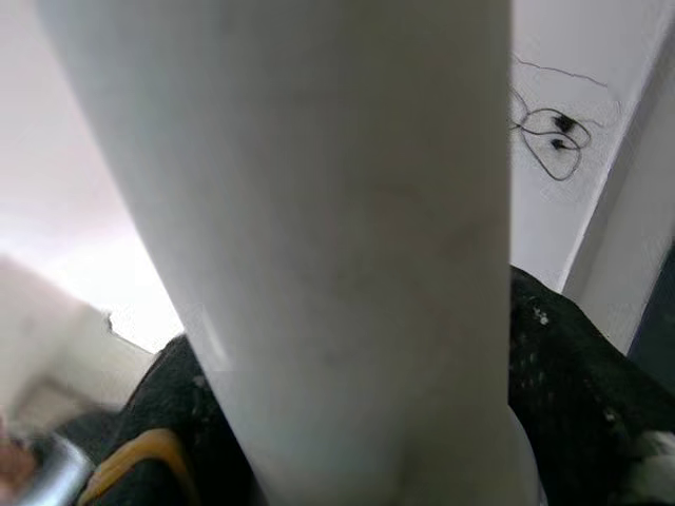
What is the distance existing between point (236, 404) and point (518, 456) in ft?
0.15

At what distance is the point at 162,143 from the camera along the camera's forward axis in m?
0.05

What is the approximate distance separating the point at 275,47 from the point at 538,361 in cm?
5.9

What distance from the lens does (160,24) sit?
51 millimetres

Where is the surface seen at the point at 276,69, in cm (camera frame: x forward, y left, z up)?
(5.1, 0.8, 2.2)

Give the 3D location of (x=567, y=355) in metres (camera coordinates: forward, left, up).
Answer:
(0.062, -0.033, -0.015)

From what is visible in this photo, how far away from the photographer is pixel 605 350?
6.2 cm

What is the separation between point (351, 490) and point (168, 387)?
29 millimetres

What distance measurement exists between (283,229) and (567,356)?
0.04m

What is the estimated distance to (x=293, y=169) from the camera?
0.179ft

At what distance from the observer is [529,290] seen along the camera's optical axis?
0.07 meters

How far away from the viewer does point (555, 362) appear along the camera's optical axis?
0.208 ft

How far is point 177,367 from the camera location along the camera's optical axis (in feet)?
0.21

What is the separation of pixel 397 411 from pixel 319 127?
0.04 meters

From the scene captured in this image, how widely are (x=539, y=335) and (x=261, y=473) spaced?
0.154 ft

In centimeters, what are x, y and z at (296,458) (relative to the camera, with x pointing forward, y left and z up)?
(5.7, 0.6, -2.8)

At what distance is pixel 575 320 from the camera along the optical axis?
0.07 m

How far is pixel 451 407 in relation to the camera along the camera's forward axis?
0.195 ft
